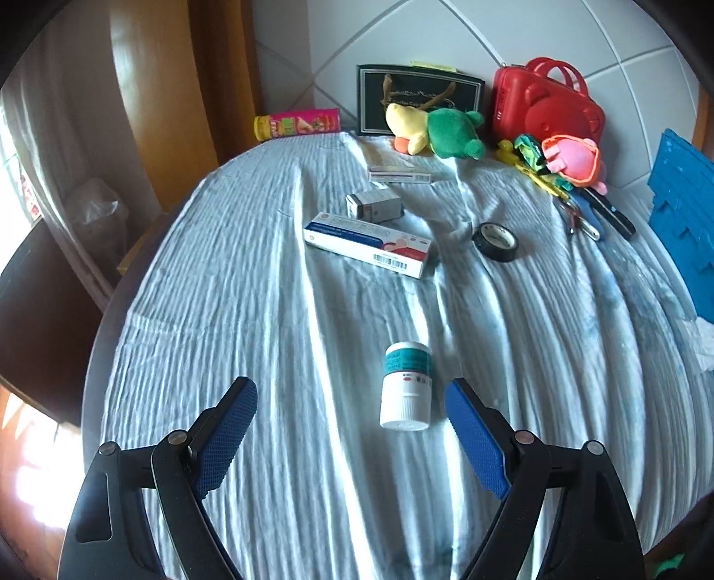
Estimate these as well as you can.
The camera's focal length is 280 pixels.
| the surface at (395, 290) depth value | 25 cm |
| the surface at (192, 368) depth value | 21 cm |
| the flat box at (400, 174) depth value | 38 cm |
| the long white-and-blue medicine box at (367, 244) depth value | 26 cm |
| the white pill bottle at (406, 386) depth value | 16 cm |
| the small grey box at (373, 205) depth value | 30 cm |
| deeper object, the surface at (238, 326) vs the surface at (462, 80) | The surface at (462, 80) |
